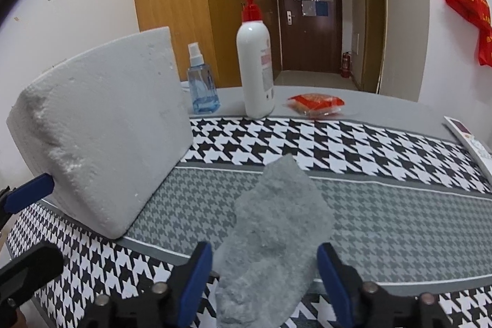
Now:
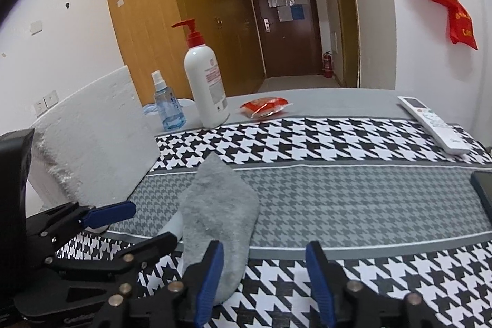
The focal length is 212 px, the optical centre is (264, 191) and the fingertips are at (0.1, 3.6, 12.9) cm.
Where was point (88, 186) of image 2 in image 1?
[104, 179]
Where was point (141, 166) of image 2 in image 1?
[174, 155]
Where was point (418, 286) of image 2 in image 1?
[460, 323]
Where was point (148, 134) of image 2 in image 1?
[184, 115]
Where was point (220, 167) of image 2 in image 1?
[299, 175]
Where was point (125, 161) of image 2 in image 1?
[156, 147]
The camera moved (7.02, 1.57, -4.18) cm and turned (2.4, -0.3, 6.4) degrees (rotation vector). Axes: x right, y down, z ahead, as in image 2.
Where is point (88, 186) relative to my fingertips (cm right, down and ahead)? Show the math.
Match in image 1: (104, 179)
Lens distortion: too large to triangulate
Depth ≈ 18.2 cm
Right of the camera ≈ -20.4 cm
Down from the camera ≈ -0.5 cm
Offset = (right, down, depth) - fingertips = (-20.4, -0.5, 18.2) - (0.1, 3.6, 12.9) = (-20.5, -4.1, 5.3) cm
Would the fingertips close on that exact spot? no
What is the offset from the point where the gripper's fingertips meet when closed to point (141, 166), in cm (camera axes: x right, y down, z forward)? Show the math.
Match in image 1: (174, 155)
Lens distortion: too large to triangulate
Depth ≈ 27.2 cm
Right of the camera ≈ -17.9 cm
Down from the camera ≈ -3.5 cm
Offset = (right, down, depth) - fingertips = (-17.9, -3.5, 27.2) - (0.1, 3.6, 12.9) = (-18.0, -7.1, 14.3) cm
Would the fingertips close on that exact spot? no
